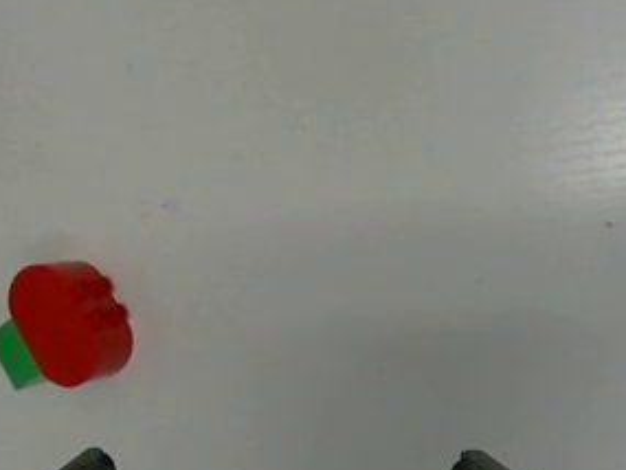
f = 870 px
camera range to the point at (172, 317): 42 centimetres
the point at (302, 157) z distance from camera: 39 centimetres
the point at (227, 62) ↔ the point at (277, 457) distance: 19 centimetres
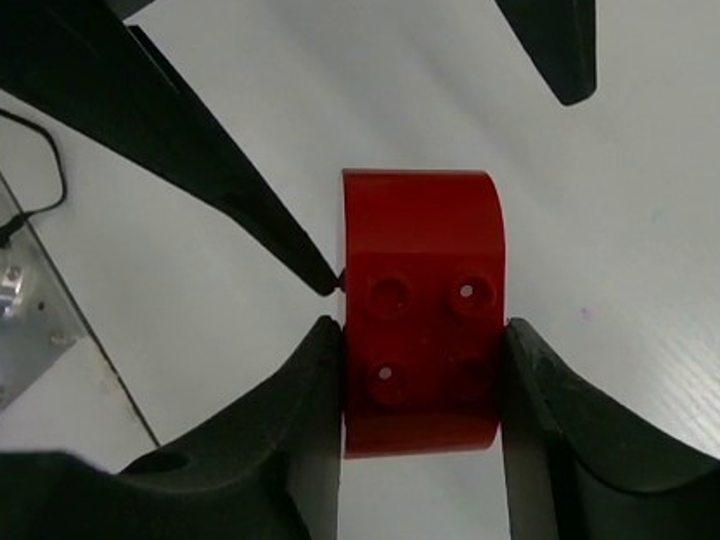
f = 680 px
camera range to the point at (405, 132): 43 centimetres
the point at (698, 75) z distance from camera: 36 centimetres
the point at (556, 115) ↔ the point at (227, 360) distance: 26 centimetres
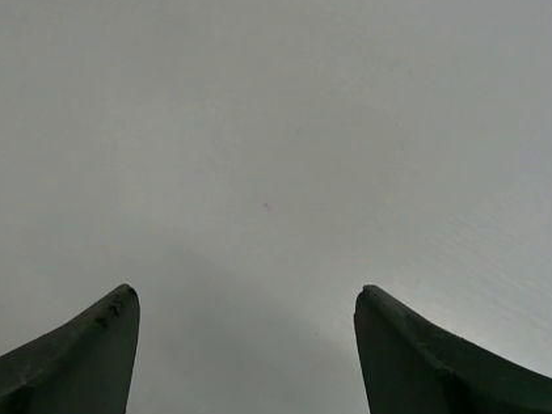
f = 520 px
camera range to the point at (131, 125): 45 centimetres
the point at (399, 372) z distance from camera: 11 centimetres
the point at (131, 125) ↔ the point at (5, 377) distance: 39 centimetres
